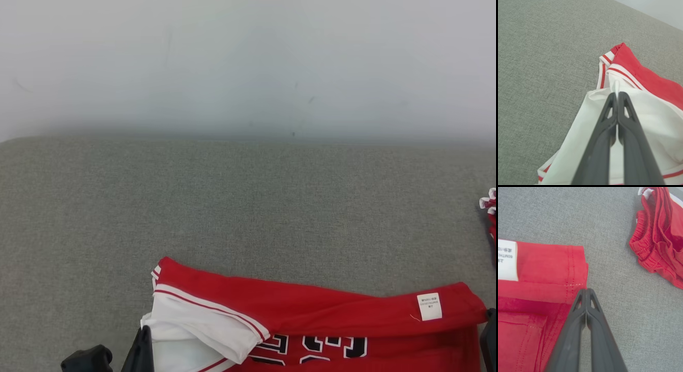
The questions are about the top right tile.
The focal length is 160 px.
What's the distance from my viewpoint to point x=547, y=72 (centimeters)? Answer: 20.2 cm
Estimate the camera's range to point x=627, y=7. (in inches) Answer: 14.1 in
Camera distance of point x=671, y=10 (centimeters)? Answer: 52.2 cm
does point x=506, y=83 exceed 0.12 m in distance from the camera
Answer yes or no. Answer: yes
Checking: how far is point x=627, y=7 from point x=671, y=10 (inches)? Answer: 10.7 in
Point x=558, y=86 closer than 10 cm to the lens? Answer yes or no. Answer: no
